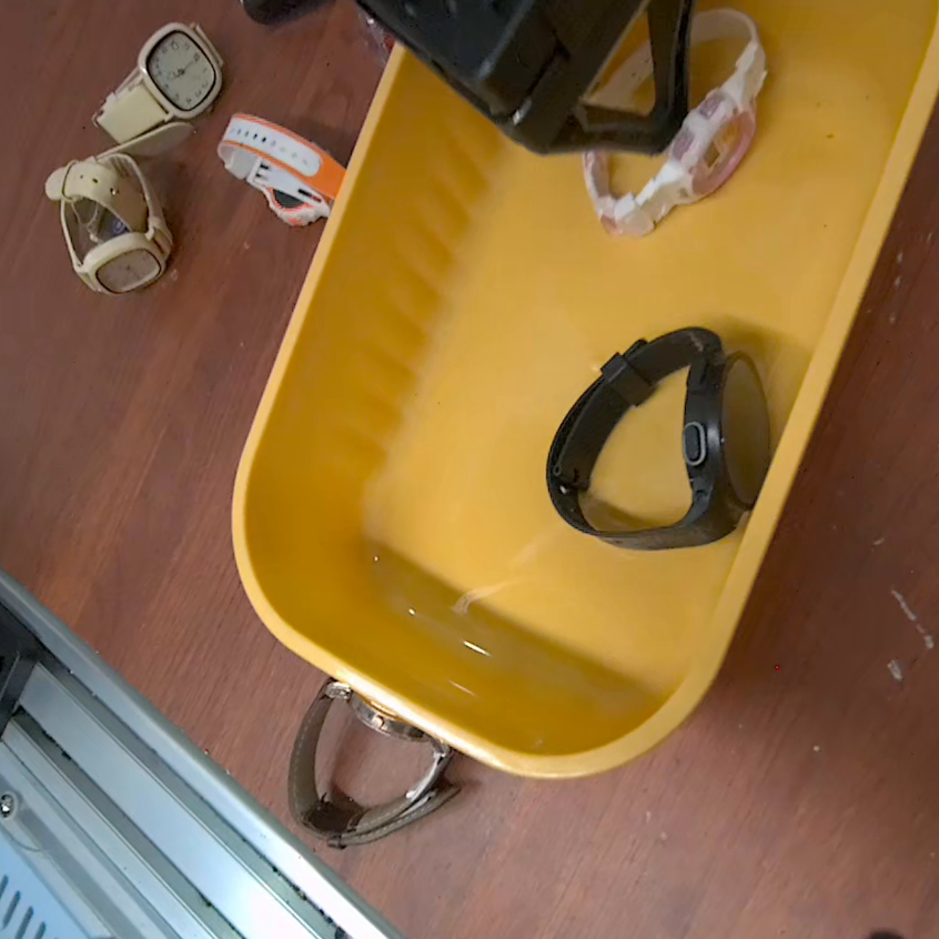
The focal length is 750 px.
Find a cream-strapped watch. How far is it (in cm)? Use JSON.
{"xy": [121, 258], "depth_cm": 35.2}
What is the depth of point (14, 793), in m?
0.351
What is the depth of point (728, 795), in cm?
23.6
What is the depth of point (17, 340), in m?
0.407
